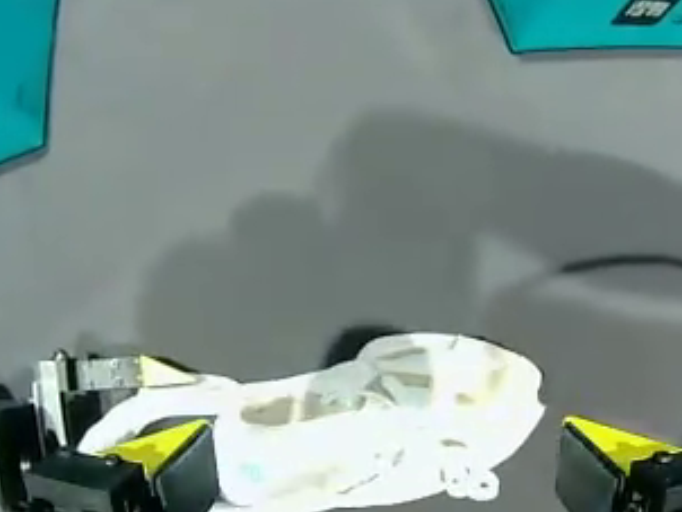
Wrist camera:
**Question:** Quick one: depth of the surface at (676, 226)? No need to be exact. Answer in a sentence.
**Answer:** Its depth is about 34 centimeters.

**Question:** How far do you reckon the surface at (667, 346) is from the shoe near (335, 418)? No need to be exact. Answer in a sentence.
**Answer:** I'd say 29 centimeters.

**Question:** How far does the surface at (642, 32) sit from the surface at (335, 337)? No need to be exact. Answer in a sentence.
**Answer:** It's about 37 centimeters.

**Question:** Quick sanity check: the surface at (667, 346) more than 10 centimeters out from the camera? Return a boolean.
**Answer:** True

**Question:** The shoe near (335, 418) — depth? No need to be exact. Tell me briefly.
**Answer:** 24 centimeters or so.

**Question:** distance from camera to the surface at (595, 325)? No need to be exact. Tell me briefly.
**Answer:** About 33 centimeters.

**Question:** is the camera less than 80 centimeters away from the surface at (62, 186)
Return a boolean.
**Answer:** True

